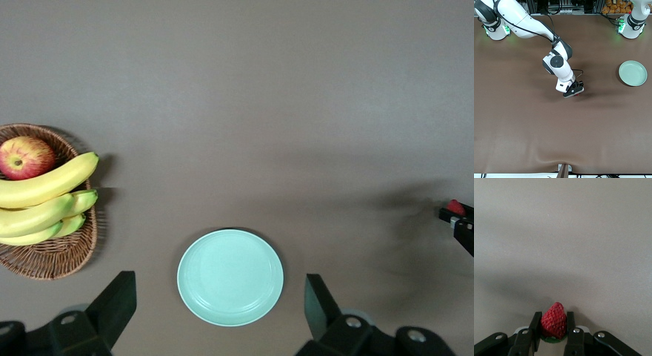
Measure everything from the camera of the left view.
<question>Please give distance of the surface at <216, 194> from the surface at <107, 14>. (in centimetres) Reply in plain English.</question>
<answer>The direct distance between the surface at <216, 194> and the surface at <107, 14> works out to 35.3 centimetres.</answer>
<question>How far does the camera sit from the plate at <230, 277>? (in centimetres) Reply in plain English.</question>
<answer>The camera is separated from the plate at <230, 277> by 55.9 centimetres.</answer>
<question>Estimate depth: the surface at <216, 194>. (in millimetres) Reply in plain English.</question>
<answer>From the viewpoint of this photo, the surface at <216, 194> is 530 millimetres away.</answer>
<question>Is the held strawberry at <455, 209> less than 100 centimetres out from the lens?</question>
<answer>Yes.</answer>
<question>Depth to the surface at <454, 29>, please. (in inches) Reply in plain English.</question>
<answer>The surface at <454, 29> has a depth from the camera of 19.1 inches.</answer>
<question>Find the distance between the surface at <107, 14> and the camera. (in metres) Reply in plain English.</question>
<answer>The surface at <107, 14> has a depth from the camera of 0.468 metres.</answer>
